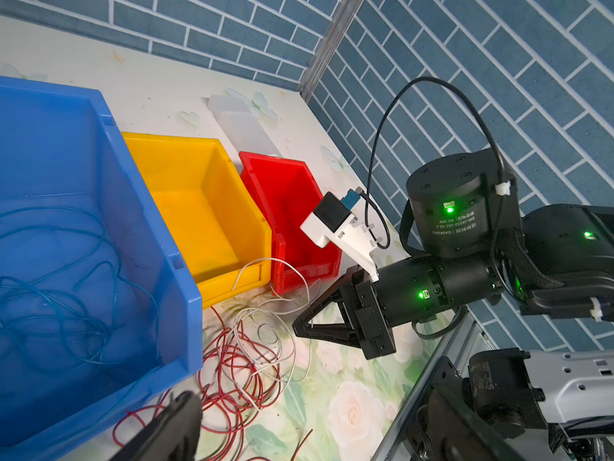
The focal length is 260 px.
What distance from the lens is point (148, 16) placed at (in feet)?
1.581

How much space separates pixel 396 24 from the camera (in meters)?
0.607

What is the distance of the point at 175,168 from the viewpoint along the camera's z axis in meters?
0.327

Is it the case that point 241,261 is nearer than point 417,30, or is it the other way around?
point 241,261

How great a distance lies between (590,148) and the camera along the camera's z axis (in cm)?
43.5

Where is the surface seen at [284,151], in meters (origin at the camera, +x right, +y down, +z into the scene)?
(-0.047, -0.155, 0.560)

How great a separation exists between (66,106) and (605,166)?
0.727 meters

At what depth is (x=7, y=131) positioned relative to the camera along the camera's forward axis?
0.706ft

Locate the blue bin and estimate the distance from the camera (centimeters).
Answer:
(176, 287), 18.4 centimeters

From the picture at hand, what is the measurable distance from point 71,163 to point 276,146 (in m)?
0.306

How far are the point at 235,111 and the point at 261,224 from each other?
287 mm

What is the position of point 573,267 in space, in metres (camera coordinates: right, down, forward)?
(0.185, 0.024, 0.173)

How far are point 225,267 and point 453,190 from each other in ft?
0.870

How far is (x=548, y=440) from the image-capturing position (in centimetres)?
47.6

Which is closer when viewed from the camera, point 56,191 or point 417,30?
point 56,191

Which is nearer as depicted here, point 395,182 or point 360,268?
point 360,268

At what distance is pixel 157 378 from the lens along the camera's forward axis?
0.625 feet

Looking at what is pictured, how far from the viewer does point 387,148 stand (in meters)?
0.675
